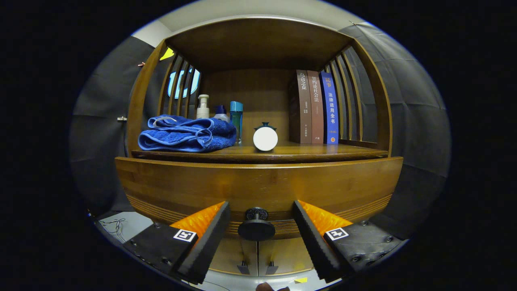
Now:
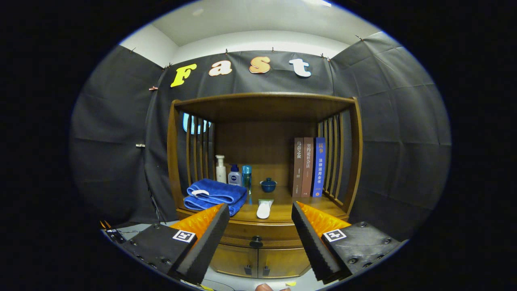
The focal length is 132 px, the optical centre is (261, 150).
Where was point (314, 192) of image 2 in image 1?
[328, 136]
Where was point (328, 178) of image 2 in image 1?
[342, 123]
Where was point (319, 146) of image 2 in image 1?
[326, 80]
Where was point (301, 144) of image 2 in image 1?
[305, 76]
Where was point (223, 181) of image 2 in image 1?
hidden
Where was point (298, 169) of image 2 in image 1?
[305, 103]
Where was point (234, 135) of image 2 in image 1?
[223, 83]
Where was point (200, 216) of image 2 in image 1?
on the gripper
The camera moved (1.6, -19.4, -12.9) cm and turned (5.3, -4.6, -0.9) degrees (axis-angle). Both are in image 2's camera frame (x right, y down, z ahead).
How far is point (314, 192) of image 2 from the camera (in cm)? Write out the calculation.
In image 1: (328, 136)
Lens distortion: too large to triangulate
Depth by eye ≈ 45.8 cm
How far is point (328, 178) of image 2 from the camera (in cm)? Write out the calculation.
In image 1: (342, 123)
Lens distortion: too large to triangulate
Depth by eye ≈ 46.5 cm
